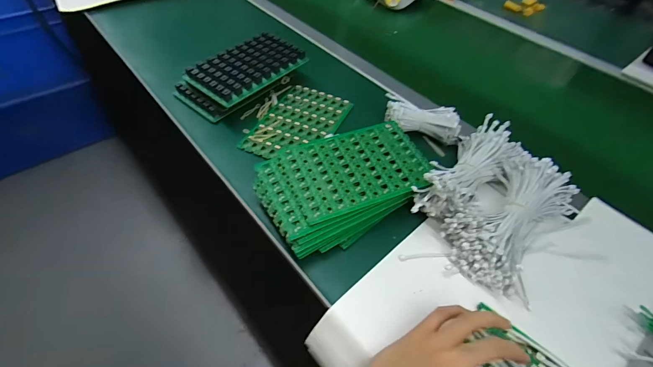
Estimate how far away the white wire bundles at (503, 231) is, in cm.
42.2
